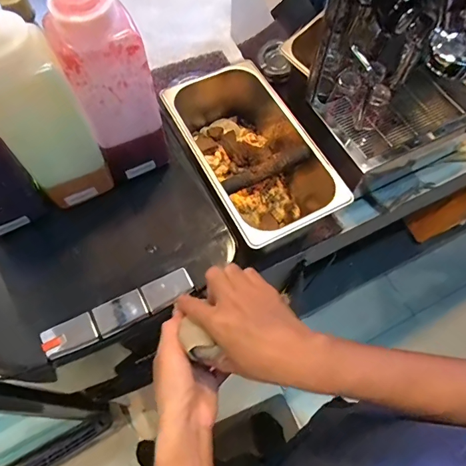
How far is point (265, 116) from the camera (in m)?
0.61
